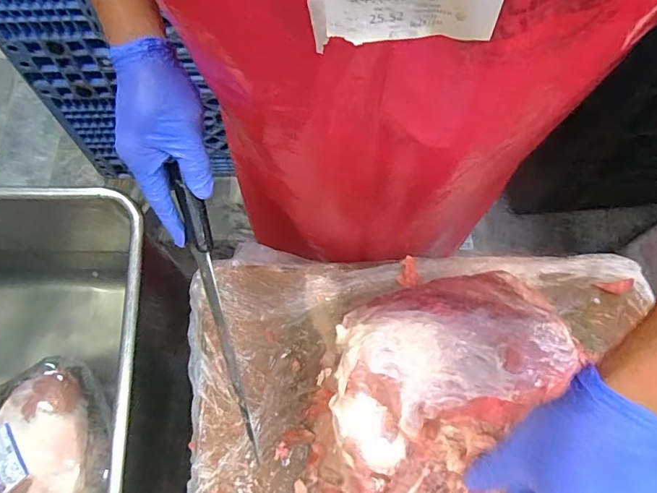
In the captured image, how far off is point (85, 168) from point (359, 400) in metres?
1.339

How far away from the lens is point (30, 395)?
2.654ft

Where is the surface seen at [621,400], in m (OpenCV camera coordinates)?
(0.164, 0.087, 0.276)

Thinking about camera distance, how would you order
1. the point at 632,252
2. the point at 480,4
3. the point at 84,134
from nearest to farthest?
the point at 480,4
the point at 632,252
the point at 84,134

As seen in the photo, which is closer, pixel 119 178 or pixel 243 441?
pixel 243 441

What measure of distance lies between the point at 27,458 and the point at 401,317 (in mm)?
764

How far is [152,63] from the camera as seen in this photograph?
355mm

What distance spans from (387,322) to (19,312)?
0.969 m

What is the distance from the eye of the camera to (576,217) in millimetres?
1452

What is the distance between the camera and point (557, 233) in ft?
4.760

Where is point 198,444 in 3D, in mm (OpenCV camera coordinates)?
(-150, 227, 518)

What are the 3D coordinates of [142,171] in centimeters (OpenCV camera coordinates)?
(-15.8, -6.4, 38.1)

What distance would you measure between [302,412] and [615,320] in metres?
0.401

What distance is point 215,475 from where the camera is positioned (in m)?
0.508

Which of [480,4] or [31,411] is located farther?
[31,411]

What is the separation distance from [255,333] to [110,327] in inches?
23.62

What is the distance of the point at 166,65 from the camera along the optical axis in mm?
361

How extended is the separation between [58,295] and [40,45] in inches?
21.58

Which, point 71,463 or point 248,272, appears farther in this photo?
point 71,463

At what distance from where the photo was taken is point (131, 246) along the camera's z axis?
63.8cm

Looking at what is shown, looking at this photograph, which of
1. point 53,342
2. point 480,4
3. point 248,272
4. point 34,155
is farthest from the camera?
point 34,155

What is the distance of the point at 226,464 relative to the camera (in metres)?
0.514

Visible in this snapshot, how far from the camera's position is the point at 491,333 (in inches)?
16.21
